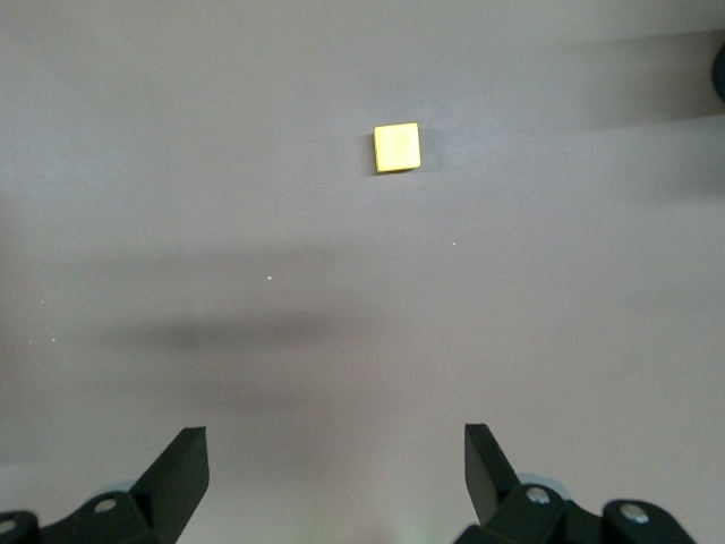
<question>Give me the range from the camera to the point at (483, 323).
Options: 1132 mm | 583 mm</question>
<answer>583 mm</answer>
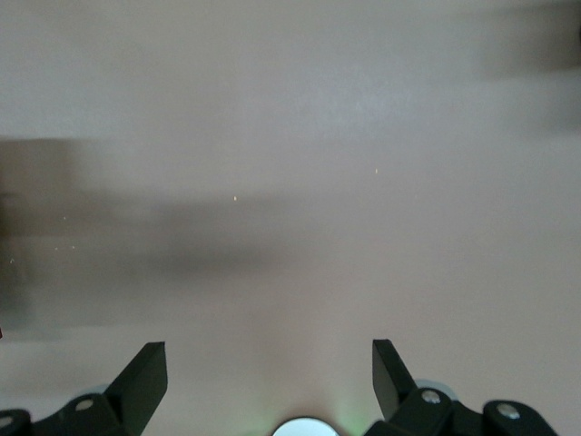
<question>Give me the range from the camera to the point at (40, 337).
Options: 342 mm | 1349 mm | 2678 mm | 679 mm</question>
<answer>679 mm</answer>
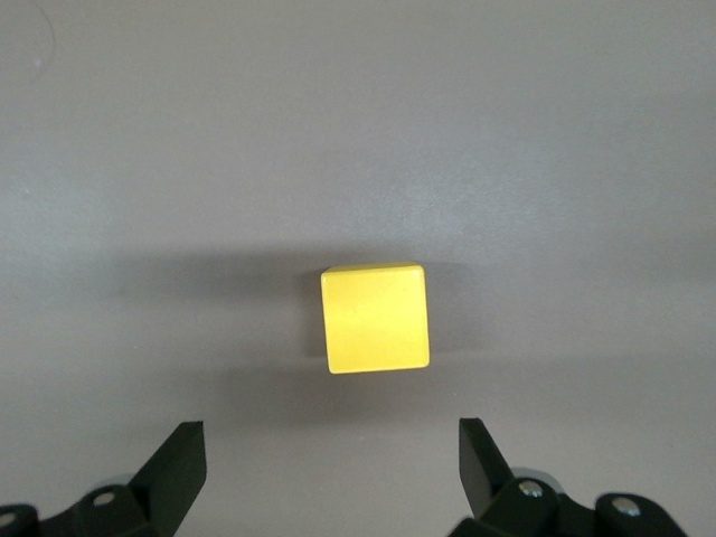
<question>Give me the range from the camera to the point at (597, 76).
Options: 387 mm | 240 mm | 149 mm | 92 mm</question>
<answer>240 mm</answer>
